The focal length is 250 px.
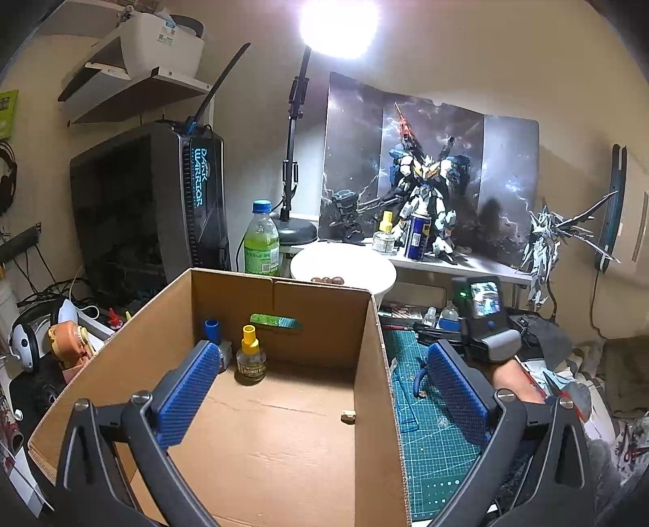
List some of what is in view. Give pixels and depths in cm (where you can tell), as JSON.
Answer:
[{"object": "blue-capped bottle", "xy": [212, 329], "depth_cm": 34.3}, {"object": "yellow-capped bottle", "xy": [250, 357], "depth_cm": 33.5}, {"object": "cardboard box", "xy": [377, 365]}]

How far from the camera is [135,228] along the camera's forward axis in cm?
43.8

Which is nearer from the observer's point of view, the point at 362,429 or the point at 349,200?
the point at 362,429

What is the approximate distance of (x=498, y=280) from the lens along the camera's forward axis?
11.68 inches

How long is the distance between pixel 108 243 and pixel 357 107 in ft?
2.279

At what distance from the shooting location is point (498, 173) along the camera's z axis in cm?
48.9

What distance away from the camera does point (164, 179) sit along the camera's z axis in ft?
1.272

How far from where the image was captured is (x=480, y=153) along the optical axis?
0.506 m

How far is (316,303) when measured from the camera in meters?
0.339

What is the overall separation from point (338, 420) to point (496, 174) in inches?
25.57

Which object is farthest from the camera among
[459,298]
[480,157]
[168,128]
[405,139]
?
[480,157]

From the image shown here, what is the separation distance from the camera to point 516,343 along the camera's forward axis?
24.4 cm

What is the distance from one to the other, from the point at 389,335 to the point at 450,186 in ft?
1.064

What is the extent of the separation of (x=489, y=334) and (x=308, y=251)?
0.324 metres

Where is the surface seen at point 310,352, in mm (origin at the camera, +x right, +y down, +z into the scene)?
(-20, 124, 375)

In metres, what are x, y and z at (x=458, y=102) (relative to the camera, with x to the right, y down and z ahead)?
(0.350, -0.439, 0.470)

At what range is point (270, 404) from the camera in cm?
31.1

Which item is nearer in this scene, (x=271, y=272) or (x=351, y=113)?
(x=271, y=272)
